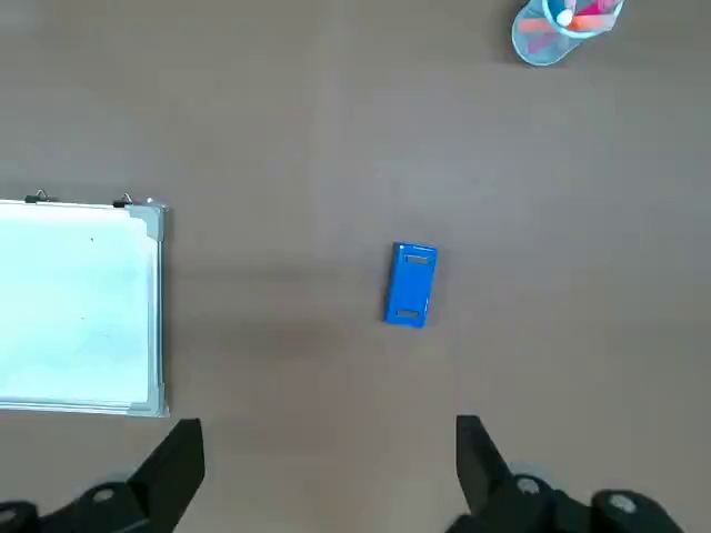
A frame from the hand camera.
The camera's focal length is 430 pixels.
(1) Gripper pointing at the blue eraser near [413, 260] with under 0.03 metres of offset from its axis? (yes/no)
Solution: No
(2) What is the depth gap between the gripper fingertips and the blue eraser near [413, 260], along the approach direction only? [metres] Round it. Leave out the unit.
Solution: 0.41
